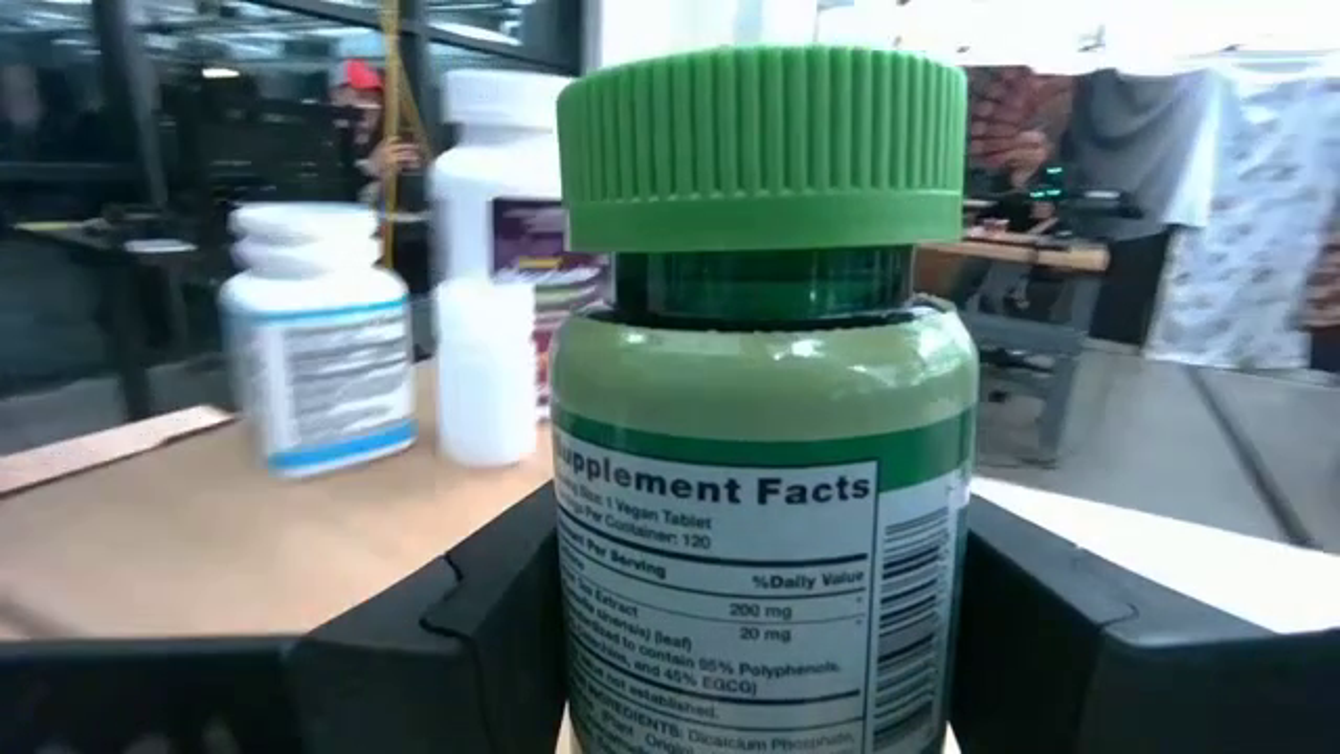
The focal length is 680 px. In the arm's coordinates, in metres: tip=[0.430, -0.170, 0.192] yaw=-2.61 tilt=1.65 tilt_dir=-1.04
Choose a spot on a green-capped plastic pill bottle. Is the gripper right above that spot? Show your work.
Green-capped plastic pill bottle: pixel (765, 386)
Where the gripper would land: below the picture
Gap right in the picture ≈ -0.005 m
Gap up in the picture ≈ -0.041 m, after correcting for the viewing angle (in raw pixels, the point is above the landing spot)
Picture right, in the arm's axes = (cos(yaw), sin(yaw)) = (cos(-2.61), sin(-2.61)) = (-0.862, -0.507)
Picture up, in the arm's axes = (-sin(yaw), cos(yaw)) = (0.507, -0.862)
Move = gap right × picture right + gap up × picture up = -0.005 × (-0.862, -0.507) + (-0.041) × (0.507, -0.862) = (-0.016, 0.038) m
Target = tip + move = (0.430, -0.170) + (-0.016, 0.038) = (0.414, -0.132) m
Length of the move = √((-0.016)² + 0.038²) = 0.041 m
Lined up (within 0.02 m)? 0.041 ≥ 0.02, so no
